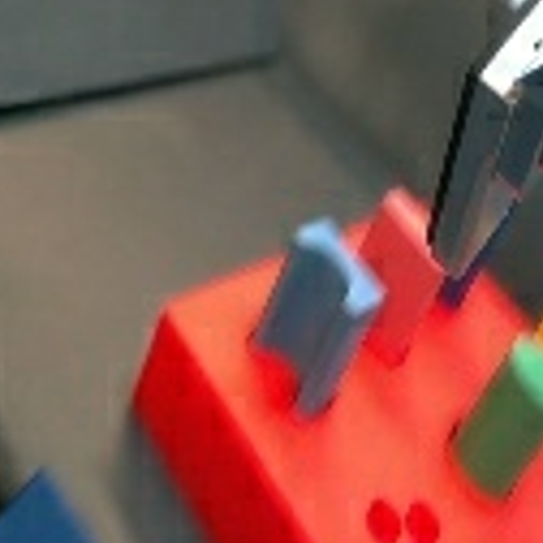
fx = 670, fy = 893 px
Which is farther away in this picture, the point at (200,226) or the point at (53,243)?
The point at (200,226) is the farther one.
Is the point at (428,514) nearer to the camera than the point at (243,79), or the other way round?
Should be the point at (428,514).
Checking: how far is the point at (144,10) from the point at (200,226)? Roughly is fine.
~15 centimeters
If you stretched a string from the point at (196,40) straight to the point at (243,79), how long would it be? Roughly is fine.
About 6 centimeters.
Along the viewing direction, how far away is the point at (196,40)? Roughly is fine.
That's 54 centimeters.
